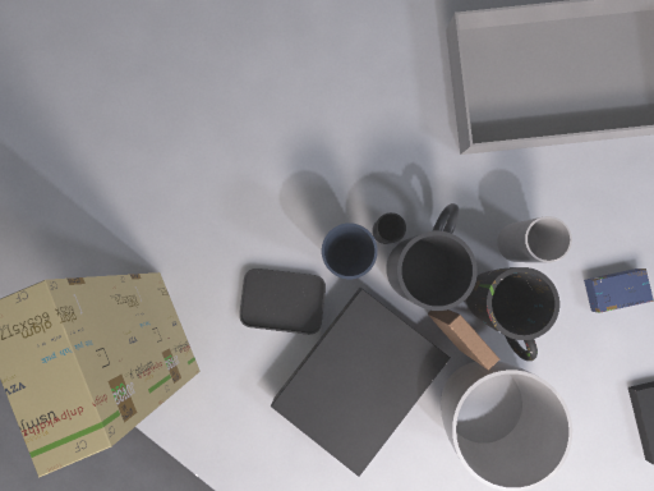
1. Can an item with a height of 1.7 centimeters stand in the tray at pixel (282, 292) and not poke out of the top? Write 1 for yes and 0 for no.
0
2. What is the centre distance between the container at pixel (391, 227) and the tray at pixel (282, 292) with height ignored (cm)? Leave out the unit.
14.3
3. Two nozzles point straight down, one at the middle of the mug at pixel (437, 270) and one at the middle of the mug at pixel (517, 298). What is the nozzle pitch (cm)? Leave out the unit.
8.9
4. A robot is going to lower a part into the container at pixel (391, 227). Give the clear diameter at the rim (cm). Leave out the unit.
2.8
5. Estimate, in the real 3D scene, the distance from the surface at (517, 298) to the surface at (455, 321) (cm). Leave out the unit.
12.4
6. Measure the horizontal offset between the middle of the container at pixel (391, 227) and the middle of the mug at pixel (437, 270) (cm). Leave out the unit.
5.9
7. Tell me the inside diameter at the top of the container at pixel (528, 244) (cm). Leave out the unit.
4.2
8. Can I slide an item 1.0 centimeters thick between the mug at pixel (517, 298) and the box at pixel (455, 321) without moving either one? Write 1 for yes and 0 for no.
1
